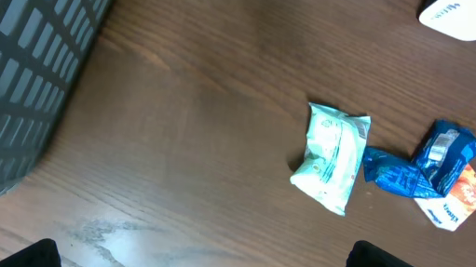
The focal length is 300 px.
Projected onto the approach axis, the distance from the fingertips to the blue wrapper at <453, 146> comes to 25.2 cm.
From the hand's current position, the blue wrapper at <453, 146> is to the right.
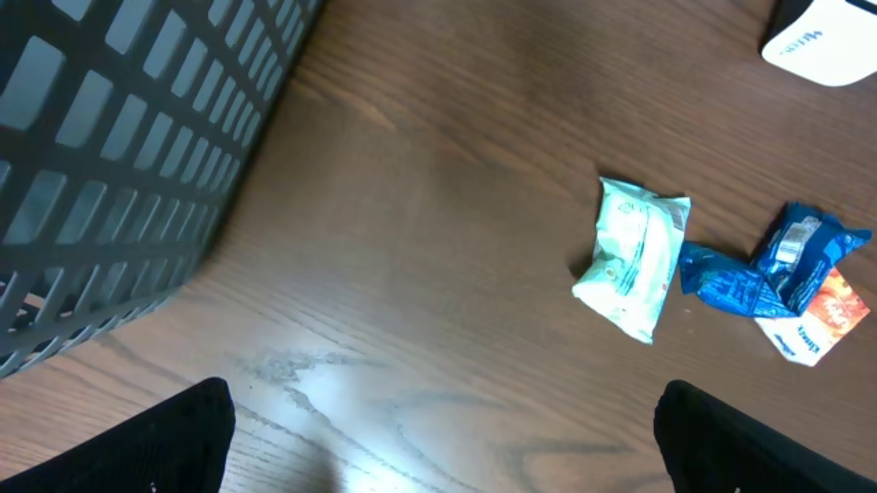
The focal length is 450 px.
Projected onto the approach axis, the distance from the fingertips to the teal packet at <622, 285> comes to 22.6 cm.
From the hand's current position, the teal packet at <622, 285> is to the right.
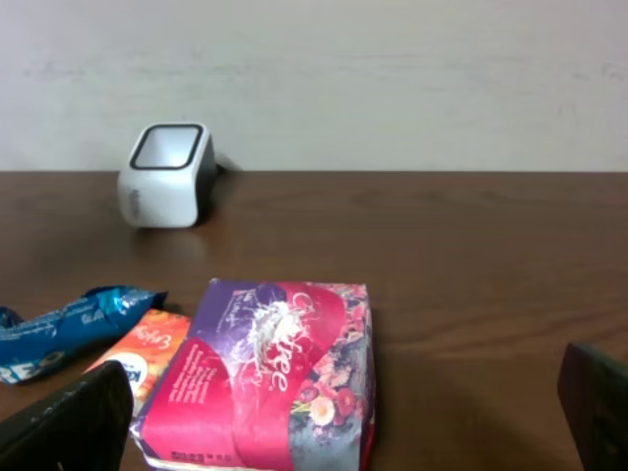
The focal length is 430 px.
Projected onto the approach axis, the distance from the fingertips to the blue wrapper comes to 14.5 cm.
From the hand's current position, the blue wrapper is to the left.
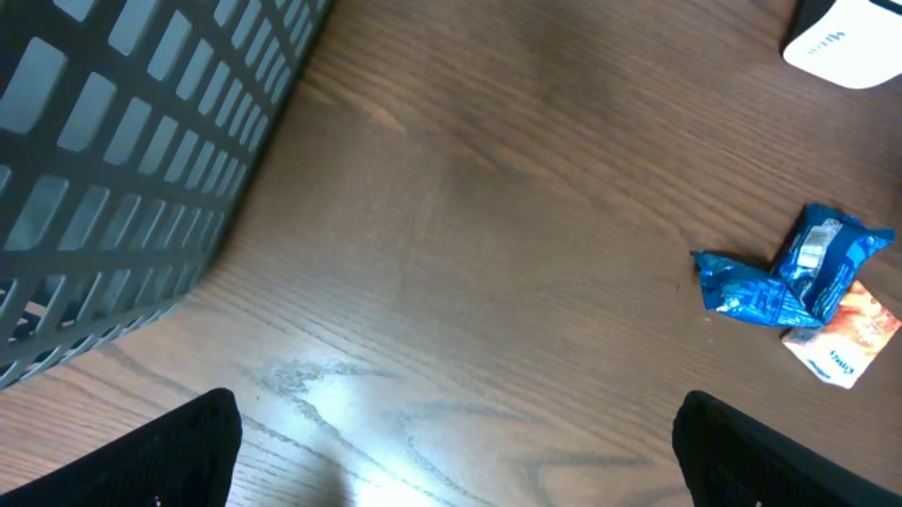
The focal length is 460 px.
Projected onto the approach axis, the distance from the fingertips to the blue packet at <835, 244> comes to 25.4 cm.
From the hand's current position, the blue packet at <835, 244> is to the right.
